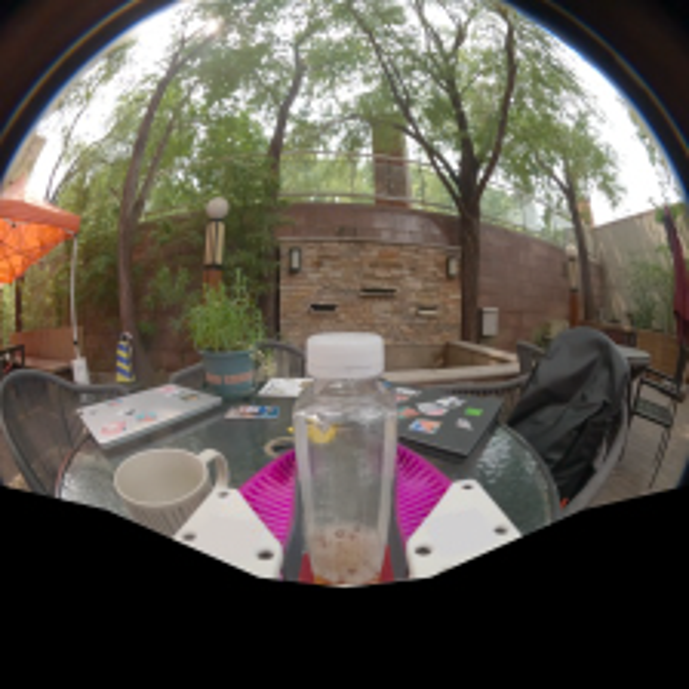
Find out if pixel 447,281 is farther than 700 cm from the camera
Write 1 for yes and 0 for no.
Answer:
0
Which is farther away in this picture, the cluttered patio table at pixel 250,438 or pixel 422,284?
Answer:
Pixel 422,284.
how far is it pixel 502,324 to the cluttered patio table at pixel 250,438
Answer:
421 cm.
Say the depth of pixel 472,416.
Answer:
43 cm.
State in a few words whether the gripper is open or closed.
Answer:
Open, fingers apart
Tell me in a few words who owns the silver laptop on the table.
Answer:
Can't tell from the photo
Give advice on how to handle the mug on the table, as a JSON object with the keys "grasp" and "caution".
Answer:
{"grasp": "hold it by the handle or around the body", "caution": "keep it upright in case it holds liquid"}
